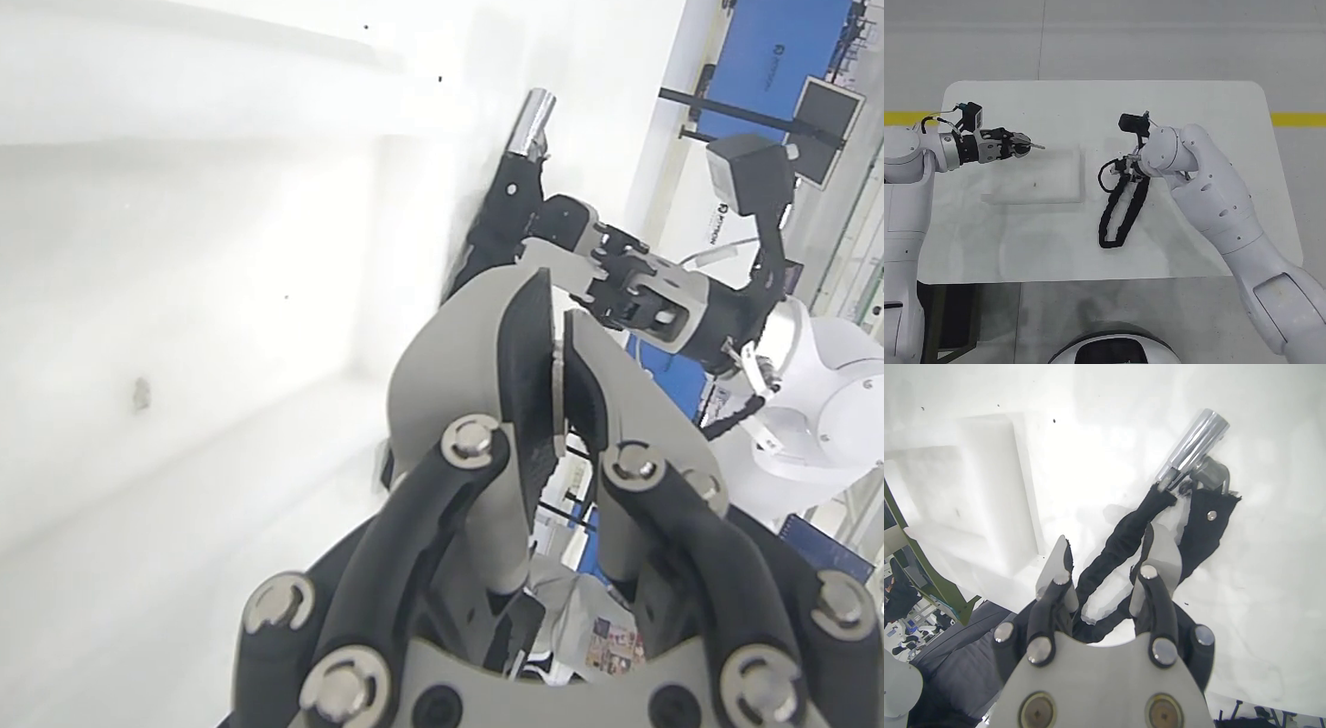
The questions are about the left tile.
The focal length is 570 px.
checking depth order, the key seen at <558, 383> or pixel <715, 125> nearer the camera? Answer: the key seen at <558, 383>
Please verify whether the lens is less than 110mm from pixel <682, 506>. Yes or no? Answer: yes
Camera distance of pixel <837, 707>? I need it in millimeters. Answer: roughly 57mm
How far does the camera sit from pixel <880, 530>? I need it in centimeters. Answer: roughly 458.2cm
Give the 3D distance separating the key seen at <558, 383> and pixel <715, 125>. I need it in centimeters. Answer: roughly 451.4cm
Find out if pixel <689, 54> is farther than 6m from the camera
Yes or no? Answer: no
